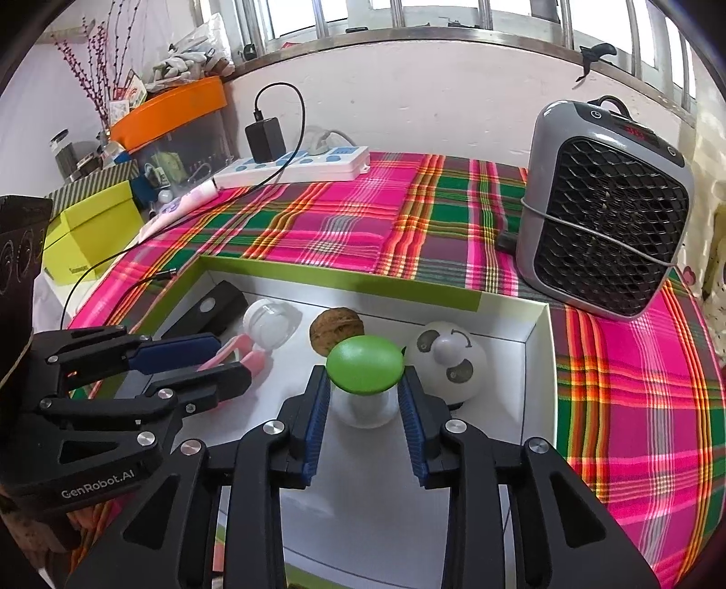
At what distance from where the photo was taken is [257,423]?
13.5 centimetres

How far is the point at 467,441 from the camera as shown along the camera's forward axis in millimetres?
69

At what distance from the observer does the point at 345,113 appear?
0.417 m

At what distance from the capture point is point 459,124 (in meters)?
0.368

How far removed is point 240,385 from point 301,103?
0.474 m

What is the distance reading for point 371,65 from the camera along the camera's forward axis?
336 mm

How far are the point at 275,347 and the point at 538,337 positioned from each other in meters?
0.150

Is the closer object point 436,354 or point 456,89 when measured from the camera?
point 436,354

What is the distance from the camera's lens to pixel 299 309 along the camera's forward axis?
0.185 metres

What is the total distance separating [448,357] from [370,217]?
17.3cm

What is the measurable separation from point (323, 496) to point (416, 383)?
0.071 metres

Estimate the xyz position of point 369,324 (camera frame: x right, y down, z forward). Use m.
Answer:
(0.005, 0.013, 0.169)

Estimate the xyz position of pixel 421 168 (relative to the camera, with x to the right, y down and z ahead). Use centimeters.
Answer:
(8.0, -18.2, 33.7)

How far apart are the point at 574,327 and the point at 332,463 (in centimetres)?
16.9

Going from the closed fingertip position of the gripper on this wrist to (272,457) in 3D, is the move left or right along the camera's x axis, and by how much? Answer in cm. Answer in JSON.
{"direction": "left", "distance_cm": 2.7}

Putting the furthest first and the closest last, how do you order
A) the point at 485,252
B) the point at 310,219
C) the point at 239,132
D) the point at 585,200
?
the point at 239,132 → the point at 310,219 → the point at 485,252 → the point at 585,200

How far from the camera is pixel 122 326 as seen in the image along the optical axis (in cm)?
12.6

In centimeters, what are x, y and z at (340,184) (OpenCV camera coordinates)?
(-2.6, -14.8, 32.2)

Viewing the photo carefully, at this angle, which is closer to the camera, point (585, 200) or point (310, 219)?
point (585, 200)

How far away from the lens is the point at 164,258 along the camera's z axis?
27.4cm

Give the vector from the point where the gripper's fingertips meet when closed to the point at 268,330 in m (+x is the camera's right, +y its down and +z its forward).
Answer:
(-0.055, -0.021, 0.026)

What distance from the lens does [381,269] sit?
206mm

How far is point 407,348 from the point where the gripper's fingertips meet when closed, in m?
0.030

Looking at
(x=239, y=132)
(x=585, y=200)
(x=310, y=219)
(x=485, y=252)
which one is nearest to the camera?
(x=585, y=200)

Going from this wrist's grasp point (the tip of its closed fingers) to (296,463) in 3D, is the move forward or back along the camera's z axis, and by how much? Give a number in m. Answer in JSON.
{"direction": "back", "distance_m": 0.061}

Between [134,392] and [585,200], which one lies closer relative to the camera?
[585,200]

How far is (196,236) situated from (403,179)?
0.867 ft
